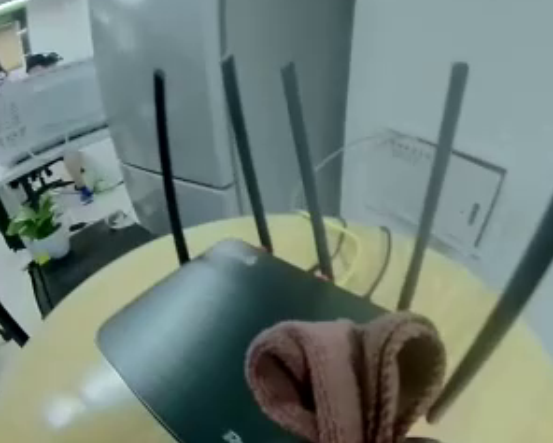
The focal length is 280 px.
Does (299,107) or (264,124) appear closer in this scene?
(299,107)

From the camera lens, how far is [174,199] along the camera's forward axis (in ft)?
0.936

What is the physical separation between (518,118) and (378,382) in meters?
0.540

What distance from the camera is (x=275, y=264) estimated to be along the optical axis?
10.78 inches

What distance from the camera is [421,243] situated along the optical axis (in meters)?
0.187

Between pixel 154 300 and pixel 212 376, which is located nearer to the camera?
pixel 212 376

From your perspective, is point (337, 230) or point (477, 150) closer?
point (337, 230)

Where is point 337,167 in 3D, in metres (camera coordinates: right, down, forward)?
(0.170, -0.161, 0.823)

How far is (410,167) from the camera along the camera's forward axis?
0.577m

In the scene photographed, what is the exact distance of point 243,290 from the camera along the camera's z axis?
0.809 feet

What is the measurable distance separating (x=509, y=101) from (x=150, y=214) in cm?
95.1

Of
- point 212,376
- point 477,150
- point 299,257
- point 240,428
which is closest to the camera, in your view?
point 240,428

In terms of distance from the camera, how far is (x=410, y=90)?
53.2cm

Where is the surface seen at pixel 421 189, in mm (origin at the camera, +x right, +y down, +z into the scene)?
(307, -82, 567)

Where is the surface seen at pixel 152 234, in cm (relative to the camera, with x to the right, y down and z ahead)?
(-39.0, 3.0, 90.8)

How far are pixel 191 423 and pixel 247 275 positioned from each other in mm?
137

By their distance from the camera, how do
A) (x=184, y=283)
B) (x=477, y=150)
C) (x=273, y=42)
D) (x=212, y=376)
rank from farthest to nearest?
(x=273, y=42), (x=477, y=150), (x=184, y=283), (x=212, y=376)

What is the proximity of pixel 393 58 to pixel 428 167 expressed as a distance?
0.241 meters

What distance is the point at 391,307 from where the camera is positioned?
0.267 meters

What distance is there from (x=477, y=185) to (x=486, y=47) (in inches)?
10.10

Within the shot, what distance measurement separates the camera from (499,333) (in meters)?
0.097

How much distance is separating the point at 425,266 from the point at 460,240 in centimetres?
26.5

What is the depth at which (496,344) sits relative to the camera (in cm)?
9.9
